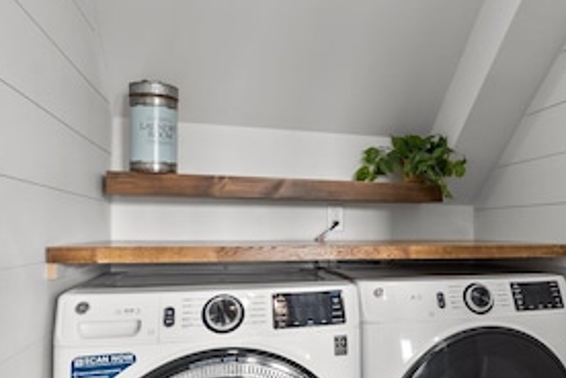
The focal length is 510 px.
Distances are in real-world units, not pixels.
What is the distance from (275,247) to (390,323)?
1.17ft

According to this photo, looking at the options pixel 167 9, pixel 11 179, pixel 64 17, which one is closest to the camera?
pixel 11 179

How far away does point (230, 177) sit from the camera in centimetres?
193

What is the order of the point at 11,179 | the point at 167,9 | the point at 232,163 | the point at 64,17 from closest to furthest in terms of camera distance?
the point at 11,179 < the point at 64,17 < the point at 167,9 < the point at 232,163

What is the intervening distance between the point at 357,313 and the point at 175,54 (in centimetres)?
111

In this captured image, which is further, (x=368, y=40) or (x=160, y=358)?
(x=368, y=40)

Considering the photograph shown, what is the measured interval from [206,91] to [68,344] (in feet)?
3.48

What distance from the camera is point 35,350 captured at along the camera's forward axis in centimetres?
123

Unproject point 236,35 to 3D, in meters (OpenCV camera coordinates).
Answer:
(-0.12, -0.50, 1.84)

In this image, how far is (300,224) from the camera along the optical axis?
217 centimetres

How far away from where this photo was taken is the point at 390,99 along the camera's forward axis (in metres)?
2.01

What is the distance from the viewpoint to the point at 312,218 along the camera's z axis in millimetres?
2179

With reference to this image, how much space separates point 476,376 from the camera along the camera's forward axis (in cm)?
127

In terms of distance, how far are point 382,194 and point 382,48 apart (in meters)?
0.53

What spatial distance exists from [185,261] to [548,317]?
1.00 metres

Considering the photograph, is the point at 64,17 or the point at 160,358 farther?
the point at 64,17

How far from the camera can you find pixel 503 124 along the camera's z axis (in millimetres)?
1780

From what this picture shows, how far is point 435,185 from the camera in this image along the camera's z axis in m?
1.92

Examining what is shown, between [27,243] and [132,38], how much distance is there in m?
0.92

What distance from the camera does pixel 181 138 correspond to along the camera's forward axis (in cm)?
211

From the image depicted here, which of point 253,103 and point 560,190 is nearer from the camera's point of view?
point 560,190

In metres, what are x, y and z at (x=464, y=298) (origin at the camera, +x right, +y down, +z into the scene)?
(0.50, 0.30, 1.30)

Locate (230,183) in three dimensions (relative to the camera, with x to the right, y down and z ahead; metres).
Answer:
(-0.16, -0.01, 1.92)
